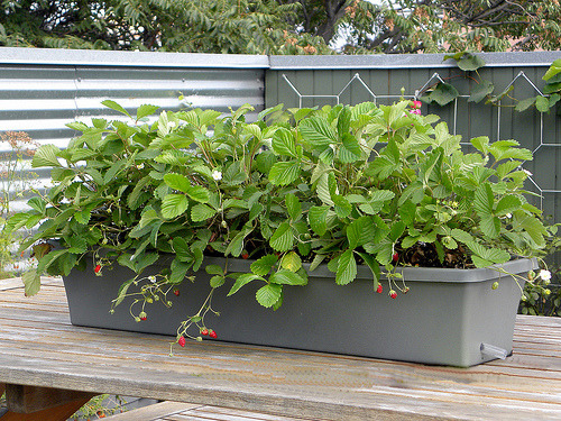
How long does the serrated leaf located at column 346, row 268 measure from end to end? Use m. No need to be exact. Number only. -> 0.06
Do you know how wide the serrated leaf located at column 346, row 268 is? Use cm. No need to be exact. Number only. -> 3
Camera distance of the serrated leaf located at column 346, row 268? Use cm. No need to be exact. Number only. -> 160
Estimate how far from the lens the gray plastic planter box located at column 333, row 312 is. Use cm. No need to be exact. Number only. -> 169
